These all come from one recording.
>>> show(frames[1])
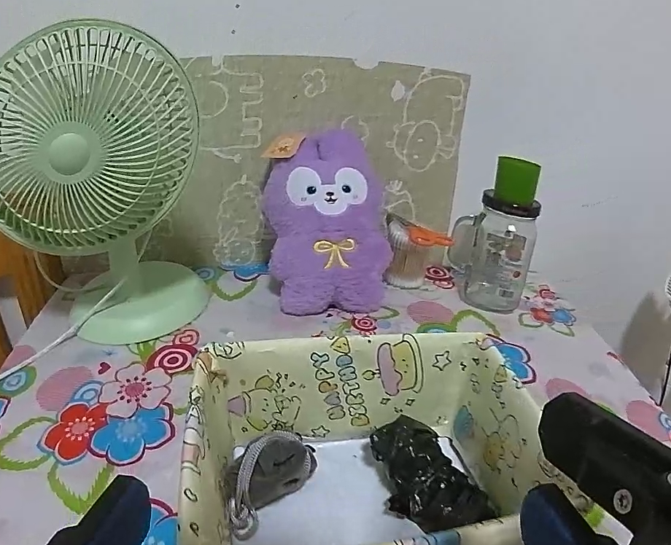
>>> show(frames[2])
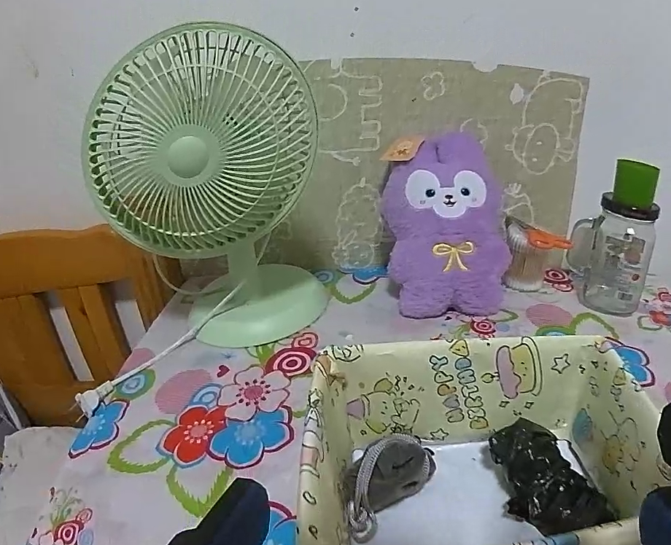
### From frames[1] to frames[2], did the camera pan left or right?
Left.

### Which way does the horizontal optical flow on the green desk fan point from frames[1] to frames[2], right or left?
Right.

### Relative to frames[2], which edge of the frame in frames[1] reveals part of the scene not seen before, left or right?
Right.

